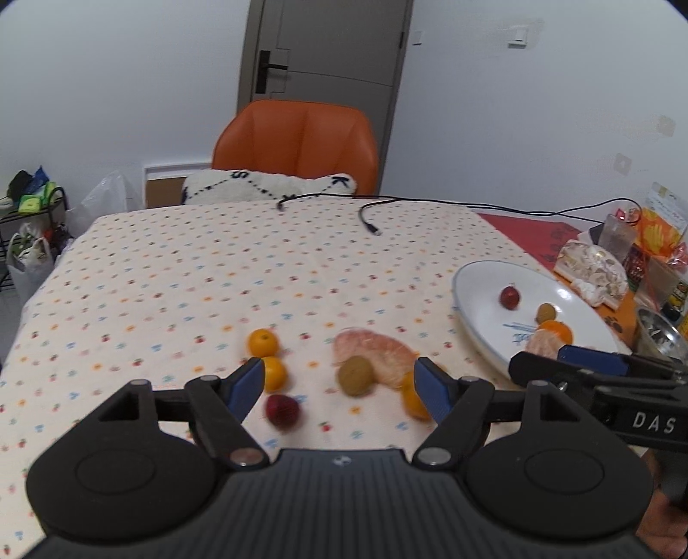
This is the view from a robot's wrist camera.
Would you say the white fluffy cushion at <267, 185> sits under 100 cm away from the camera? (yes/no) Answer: yes
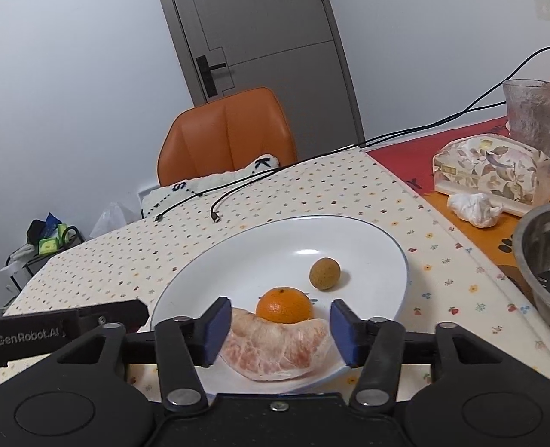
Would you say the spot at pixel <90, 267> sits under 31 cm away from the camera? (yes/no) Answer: no
